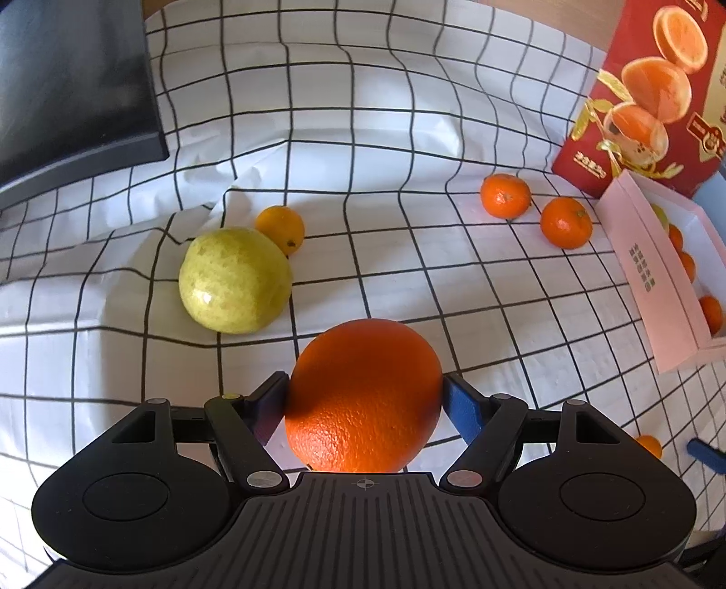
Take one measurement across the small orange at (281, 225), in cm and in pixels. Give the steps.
True span ≈ 3.5 cm
Endpoints: (264, 210), (302, 244)
Apparent span = √((302 - 264)² + (244 - 210)²) = 51 px
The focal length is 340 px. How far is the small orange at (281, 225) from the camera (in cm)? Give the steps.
Distance from the camera = focal length · true span / apparent span = 340 · 3.5 / 51 = 23.3 cm
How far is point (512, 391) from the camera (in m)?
0.198
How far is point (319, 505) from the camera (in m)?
0.053
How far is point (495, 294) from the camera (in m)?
0.235
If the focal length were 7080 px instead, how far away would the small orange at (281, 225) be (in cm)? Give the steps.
Distance from the camera = focal length · true span / apparent span = 7080 · 3.5 / 51 = 485.9 cm
